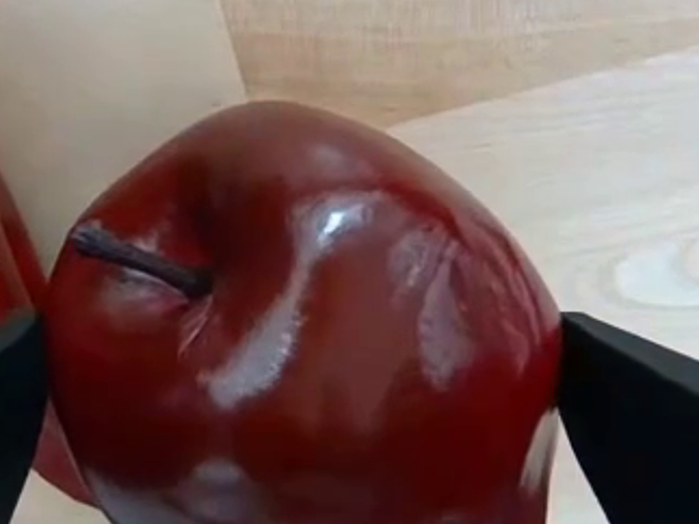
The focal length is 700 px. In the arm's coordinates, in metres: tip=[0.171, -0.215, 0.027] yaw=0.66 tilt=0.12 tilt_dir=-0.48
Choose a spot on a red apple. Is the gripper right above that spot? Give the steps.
Red apple: pixel (301, 317)
Going straight down, the gripper lands at: (315, 344)
Offset right in the picture ≈ -0.005 m
Offset up in the picture ≈ 0.018 m
Picture right, in the arm's axes = (cos(yaw), sin(yaw)) = (cos(0.66), sin(0.66)) = (0.790, 0.613)
Picture up, in the arm's axes = (-sin(yaw), cos(yaw)) = (-0.613, 0.790)
Move = offset right * picture right + offset up * picture up = -0.005 * (0.790, 0.613) + 0.018 * (-0.613, 0.790) = (-0.015, 0.011) m
Target = tip + move = (0.171, -0.215) + (-0.015, 0.011) = (0.156, -0.204) m
Distance to move = sqrt((-0.015)^2 + 0.011^2) = 0.019 m
Lined up (within 0.02 m)? 0.019 < 0.02, so yes
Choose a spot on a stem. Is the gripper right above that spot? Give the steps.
Stem: pixel (96, 241)
Going straight down, the gripper lands at: (315, 344)
Offset right in the picture ≈ -0.032 m
Offset up in the picture ≈ 0.021 m
Picture right, in the arm's axes = (cos(yaw), sin(yaw)) = (cos(0.66), sin(0.66)) = (0.790, 0.613)
Picture up, in the arm's axes = (-sin(yaw), cos(yaw)) = (-0.613, 0.790)
Move = offset right * picture right + offset up * picture up = -0.032 * (0.790, 0.613) + 0.021 * (-0.613, 0.790) = (-0.038, -0.003) m
Target = tip + move = (0.171, -0.215) + (-0.038, -0.003) = (0.133, -0.218) m
Distance to move = sqrt((-0.038)^2 + (-0.003)^2) = 0.038 m
Lined up (within 0.02 m)? 0.038 >= 0.02, so no
